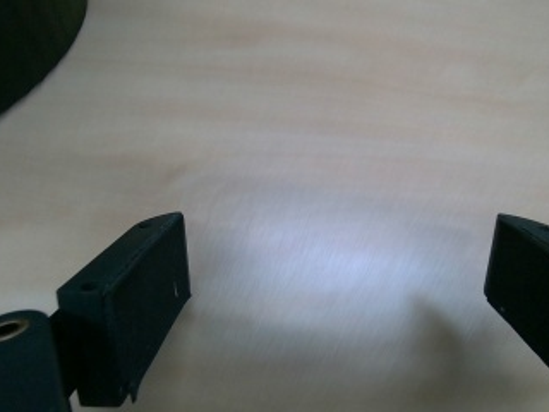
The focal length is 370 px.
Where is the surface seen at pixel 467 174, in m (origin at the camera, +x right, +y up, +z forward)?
(0.071, 0.012, 0.132)

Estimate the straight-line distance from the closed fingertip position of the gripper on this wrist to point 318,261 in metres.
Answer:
0.012

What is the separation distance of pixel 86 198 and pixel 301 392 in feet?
0.287

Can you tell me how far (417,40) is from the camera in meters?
0.168

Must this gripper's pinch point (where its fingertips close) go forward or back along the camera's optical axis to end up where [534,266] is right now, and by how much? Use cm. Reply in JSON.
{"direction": "back", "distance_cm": 3.8}

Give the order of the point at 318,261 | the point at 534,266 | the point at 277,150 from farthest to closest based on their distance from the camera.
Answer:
the point at 277,150
the point at 318,261
the point at 534,266

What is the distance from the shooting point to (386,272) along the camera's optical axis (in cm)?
11.3

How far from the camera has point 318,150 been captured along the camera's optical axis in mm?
135

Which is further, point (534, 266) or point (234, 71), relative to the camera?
point (234, 71)

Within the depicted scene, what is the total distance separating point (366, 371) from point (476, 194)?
7.4 cm

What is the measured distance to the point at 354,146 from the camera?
0.447ft

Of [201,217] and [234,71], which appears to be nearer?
[201,217]

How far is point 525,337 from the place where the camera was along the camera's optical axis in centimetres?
7.6

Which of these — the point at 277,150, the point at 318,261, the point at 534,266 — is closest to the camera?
the point at 534,266

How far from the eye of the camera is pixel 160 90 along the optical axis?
14.7 cm

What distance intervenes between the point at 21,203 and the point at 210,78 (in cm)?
7.9

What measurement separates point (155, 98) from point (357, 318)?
10.7cm

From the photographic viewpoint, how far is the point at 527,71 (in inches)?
6.36

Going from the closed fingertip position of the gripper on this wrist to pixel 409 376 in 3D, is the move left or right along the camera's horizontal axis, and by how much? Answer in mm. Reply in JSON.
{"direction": "right", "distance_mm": 19}

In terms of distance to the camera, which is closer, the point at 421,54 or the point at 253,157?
the point at 253,157

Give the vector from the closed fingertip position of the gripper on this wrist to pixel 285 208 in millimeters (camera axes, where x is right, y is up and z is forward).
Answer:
(-14, 6, 11)

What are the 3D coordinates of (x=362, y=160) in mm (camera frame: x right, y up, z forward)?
(32, 16, 133)

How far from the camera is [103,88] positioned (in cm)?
14.6

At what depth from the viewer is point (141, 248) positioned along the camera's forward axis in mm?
73

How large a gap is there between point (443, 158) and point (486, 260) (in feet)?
0.133

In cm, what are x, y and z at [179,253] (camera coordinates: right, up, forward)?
(-2.1, -1.1, 8.5)

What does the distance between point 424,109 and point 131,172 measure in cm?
11.4
